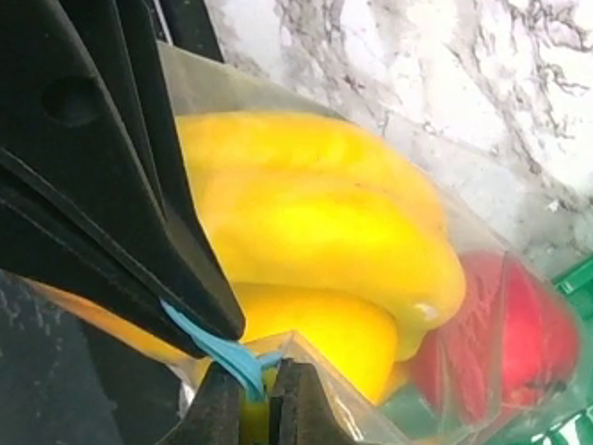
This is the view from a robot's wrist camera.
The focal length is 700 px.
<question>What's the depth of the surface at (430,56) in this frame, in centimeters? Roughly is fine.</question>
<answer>46 centimeters</answer>
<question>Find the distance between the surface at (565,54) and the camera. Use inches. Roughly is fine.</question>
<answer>18 inches</answer>
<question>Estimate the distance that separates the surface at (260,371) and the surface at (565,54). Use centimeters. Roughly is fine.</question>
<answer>39 centimeters</answer>
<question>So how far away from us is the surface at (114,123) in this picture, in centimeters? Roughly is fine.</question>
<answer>10 centimeters</answer>
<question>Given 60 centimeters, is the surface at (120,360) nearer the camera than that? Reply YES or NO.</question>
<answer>YES</answer>
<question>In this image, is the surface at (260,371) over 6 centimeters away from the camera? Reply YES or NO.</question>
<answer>YES</answer>
